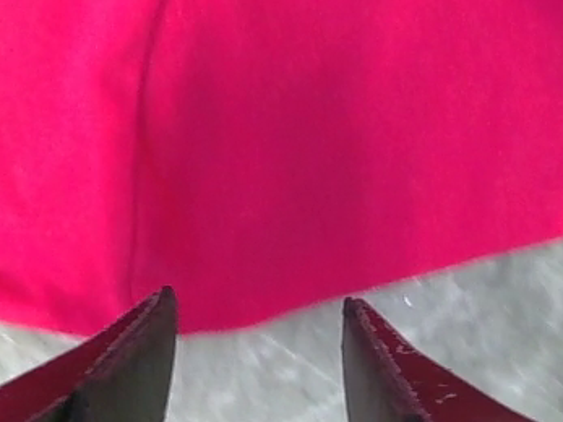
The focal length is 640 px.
Query: Estimate the left/right move needed to align the gripper with the pink fabric at <265, 80>.
Result: right 0.001m
Query: Along the gripper's pointing direction, how far is the fingertip plane from the pink fabric at <265, 80>?
Result: 0.045m
